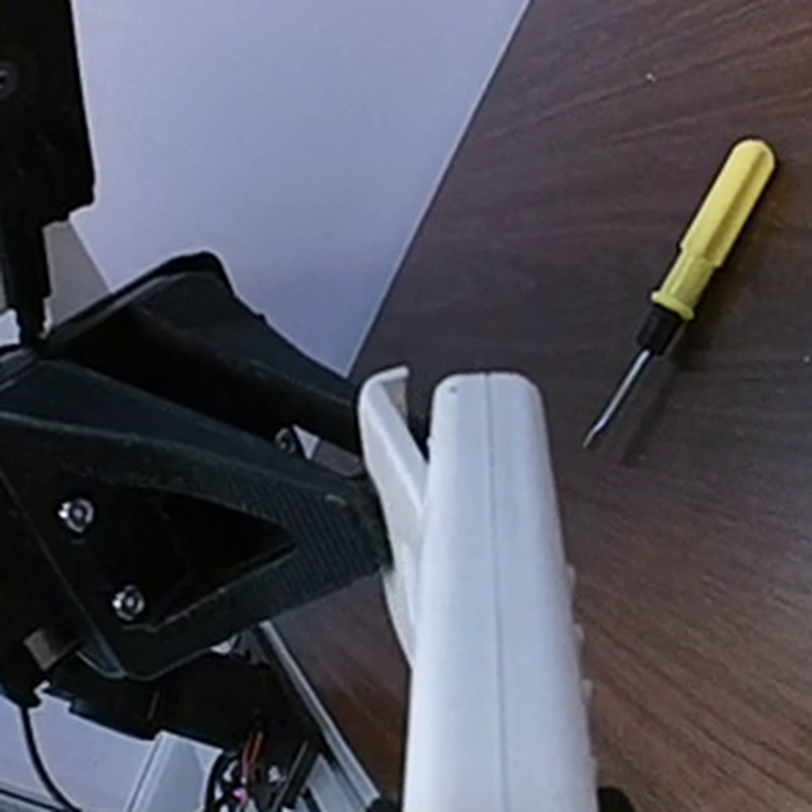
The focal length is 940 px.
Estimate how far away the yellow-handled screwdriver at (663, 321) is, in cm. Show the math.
Real size ≈ 14.4 cm
Opposite edges: (598, 439), (763, 143)
Apparent size = sqrt((763 - 598)^2 + (439 - 143)^2) = 339 px
Distance = focal length * real size / apparent size = 940 * 14.4 / 339 = 39.9 cm
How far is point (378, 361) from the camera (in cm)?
69.3
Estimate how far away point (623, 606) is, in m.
0.34
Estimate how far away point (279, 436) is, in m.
0.19
